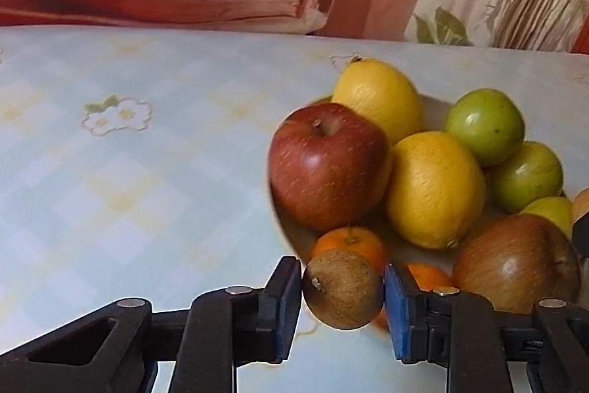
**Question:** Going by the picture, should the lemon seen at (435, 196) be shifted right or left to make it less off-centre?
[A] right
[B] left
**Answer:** [B]

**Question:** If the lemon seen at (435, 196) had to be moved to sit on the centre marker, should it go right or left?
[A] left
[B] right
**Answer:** [A]

